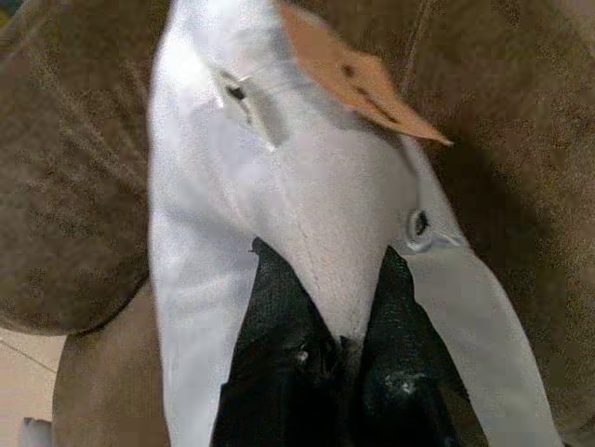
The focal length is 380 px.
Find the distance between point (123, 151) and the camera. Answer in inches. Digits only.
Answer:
19.2
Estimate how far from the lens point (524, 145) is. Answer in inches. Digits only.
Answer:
10.1
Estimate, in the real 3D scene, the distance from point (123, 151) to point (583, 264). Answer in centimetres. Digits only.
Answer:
49.2
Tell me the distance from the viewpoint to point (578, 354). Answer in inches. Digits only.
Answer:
9.9
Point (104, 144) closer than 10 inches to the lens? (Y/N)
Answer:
N
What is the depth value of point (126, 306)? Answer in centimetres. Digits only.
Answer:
62.2
